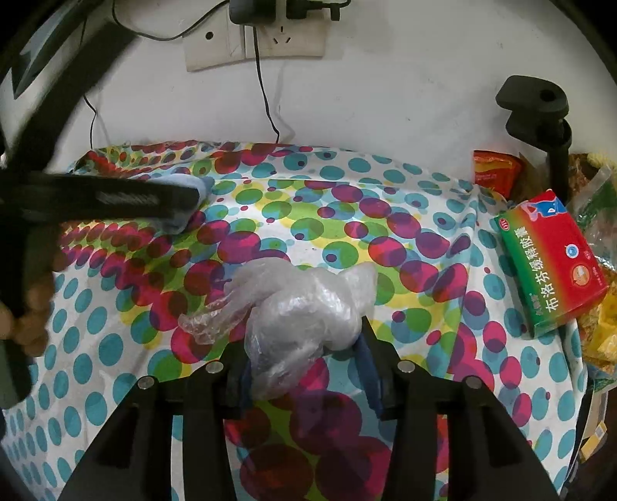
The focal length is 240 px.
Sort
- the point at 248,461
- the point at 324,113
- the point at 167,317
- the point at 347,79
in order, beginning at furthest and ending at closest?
the point at 324,113, the point at 347,79, the point at 167,317, the point at 248,461

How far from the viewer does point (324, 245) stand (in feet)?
0.55

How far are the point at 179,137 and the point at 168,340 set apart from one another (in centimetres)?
30.5

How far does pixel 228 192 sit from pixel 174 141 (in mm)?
193

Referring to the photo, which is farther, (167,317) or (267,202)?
(267,202)

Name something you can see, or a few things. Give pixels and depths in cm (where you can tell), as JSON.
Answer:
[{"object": "medicine box", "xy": [551, 261]}, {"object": "crumpled plastic bag", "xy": [300, 304], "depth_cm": 8.5}]

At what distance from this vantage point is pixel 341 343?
9.5cm

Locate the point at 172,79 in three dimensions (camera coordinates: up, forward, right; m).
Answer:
(0.243, 0.207, -0.179)

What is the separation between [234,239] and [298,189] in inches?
3.04

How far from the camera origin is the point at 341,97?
21.0 centimetres

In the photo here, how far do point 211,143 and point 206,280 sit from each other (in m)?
0.23

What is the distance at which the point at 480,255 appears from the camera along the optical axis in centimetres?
16.0

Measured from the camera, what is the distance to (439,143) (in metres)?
0.22

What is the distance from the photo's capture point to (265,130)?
0.854 ft

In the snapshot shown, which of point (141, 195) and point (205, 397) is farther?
point (141, 195)

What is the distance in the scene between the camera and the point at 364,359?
90 mm

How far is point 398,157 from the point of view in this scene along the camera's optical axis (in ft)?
0.81

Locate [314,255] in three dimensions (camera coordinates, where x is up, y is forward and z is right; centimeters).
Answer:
(0.4, 16.2, 0.4)
